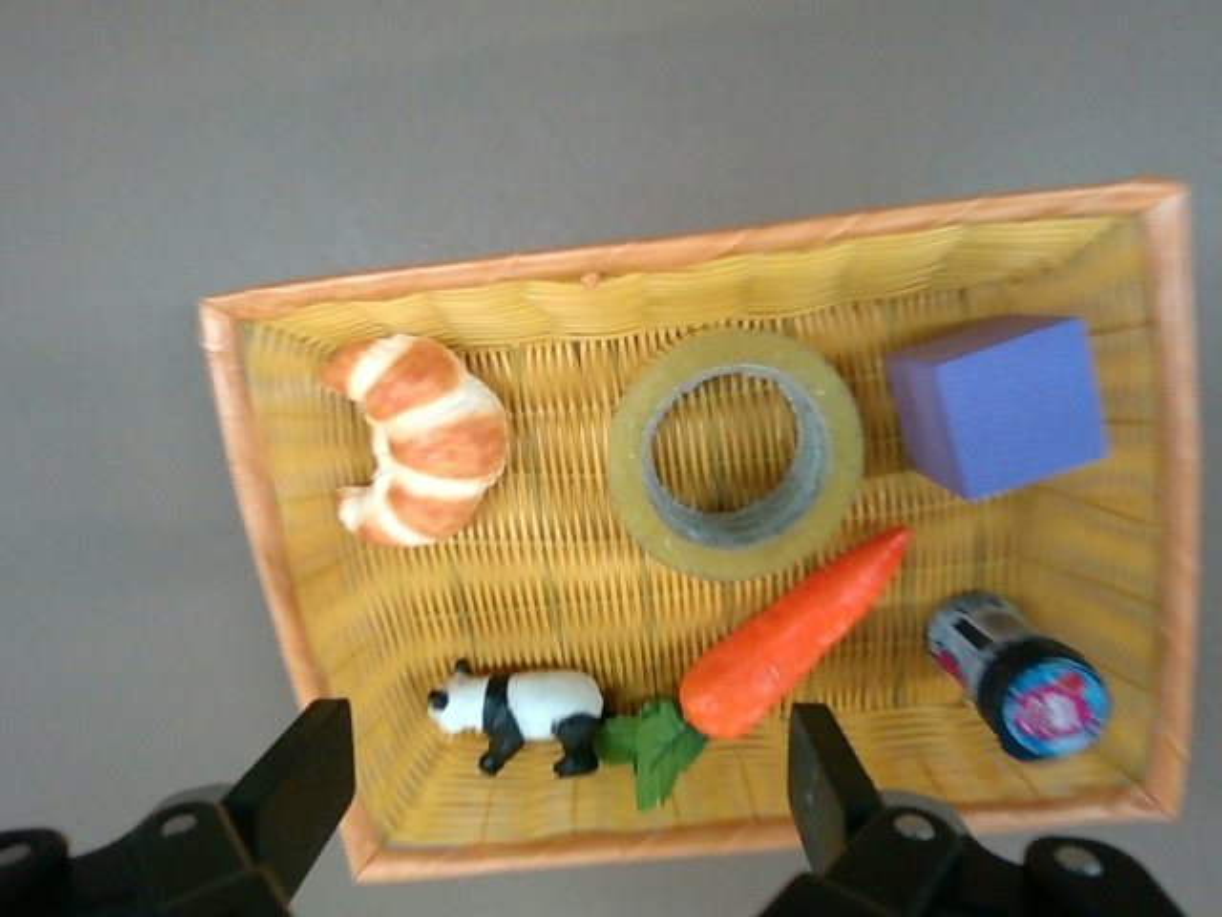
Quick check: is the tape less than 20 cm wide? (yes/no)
Yes

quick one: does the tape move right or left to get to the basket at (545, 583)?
Left

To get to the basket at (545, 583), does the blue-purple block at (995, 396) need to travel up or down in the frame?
Down

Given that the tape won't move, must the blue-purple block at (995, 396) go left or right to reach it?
Left

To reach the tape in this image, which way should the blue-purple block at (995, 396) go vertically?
Down

